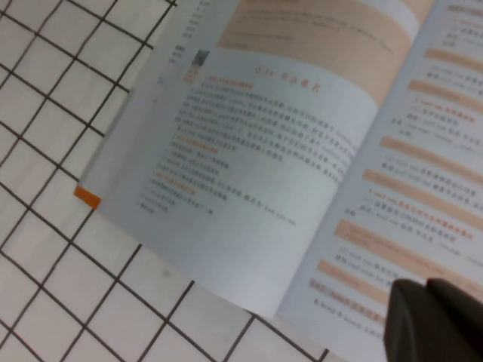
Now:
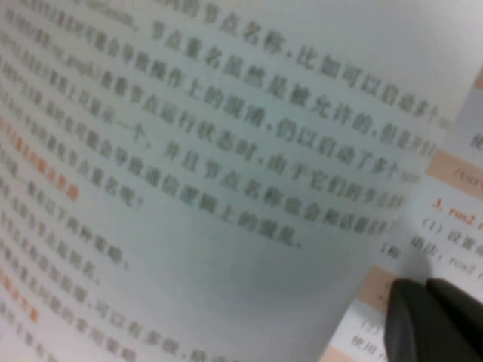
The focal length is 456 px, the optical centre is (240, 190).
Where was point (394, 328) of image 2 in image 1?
on the gripper
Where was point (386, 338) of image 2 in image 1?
on the gripper
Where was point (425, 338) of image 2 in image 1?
on the gripper
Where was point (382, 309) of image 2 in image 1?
[355, 252]
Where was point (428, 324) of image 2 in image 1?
on the gripper
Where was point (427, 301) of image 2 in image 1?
on the gripper
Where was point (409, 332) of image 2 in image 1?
on the gripper
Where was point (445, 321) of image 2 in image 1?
on the gripper
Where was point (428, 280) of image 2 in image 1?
on the gripper
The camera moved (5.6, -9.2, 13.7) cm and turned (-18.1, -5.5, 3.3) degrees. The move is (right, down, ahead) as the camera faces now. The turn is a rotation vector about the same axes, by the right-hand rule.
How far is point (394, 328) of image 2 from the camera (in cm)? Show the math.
Same point in image 1: it moves with the camera, so can't triangulate
Depth by eye ≈ 11.2 cm
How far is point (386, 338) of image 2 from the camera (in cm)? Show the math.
Same point in image 1: it moves with the camera, so can't triangulate
Depth by eye ≈ 11.9 cm
